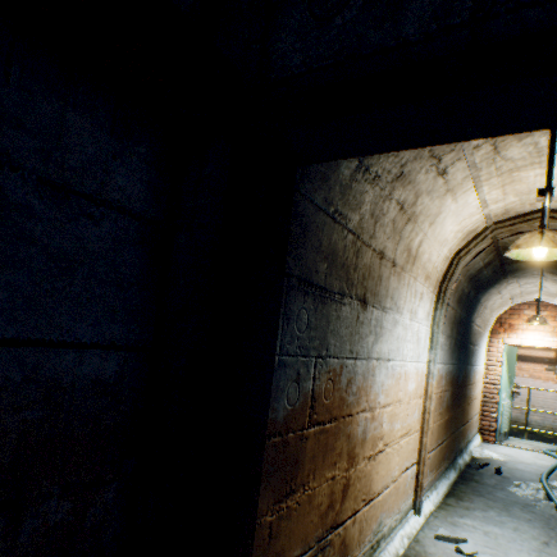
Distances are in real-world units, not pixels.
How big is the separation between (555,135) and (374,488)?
2411 millimetres

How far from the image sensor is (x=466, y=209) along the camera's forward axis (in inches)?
134

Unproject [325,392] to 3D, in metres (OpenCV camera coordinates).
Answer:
(0.24, 0.59, 2.03)

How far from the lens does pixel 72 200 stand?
3.04 feet

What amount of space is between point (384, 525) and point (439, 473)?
90.2 inches

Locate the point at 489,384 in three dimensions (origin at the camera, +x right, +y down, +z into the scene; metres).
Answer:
(4.48, 2.28, 8.45)

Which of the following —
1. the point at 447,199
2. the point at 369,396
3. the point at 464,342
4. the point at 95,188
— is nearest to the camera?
the point at 95,188

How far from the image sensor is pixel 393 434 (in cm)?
309

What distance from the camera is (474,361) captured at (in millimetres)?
7112

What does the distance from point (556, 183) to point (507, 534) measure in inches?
130

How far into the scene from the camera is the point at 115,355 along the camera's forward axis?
3.31 ft

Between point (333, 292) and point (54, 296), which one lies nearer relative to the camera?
point (54, 296)

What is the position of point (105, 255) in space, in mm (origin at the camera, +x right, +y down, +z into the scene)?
(-412, -49, 992)

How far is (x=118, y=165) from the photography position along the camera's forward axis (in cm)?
103

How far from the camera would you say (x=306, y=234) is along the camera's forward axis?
1.81 metres

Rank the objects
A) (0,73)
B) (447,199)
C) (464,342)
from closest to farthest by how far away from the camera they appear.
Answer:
1. (0,73)
2. (447,199)
3. (464,342)

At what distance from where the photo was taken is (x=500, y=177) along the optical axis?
311 centimetres

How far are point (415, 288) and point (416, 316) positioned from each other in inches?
11.2

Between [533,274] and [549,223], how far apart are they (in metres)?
2.49

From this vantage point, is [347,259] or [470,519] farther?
[470,519]

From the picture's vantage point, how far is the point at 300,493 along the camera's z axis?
1.83 m

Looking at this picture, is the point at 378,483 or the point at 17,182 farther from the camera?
the point at 378,483

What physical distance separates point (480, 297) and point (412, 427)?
11.1 ft
